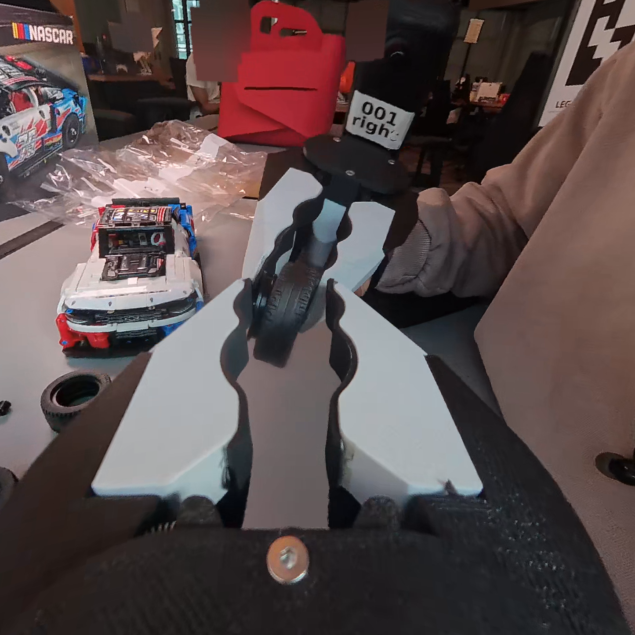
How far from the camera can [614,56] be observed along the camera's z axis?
0.30m

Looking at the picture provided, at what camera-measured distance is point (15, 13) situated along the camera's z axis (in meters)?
0.44

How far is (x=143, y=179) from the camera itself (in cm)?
57.4

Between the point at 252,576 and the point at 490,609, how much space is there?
31 millimetres

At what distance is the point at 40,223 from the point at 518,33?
268.18 inches

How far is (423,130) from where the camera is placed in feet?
13.82

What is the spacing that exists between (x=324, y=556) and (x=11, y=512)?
52 mm

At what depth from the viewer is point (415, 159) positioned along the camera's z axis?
162.79 inches

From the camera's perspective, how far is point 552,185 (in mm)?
327

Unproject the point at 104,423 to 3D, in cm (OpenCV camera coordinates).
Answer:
(-4.5, 2.3, 7.1)

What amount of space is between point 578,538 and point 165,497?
2.69 inches

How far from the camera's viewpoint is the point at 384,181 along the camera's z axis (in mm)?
222

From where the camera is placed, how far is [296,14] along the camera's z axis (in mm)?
845

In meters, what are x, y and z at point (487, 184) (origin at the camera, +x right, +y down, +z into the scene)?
(0.177, -0.141, 0.392)

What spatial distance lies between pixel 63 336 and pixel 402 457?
30.8 centimetres

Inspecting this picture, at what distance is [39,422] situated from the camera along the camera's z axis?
0.23 metres

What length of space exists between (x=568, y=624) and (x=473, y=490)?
1.9 cm

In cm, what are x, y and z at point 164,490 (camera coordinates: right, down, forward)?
(-2.8, 3.1, 6.1)
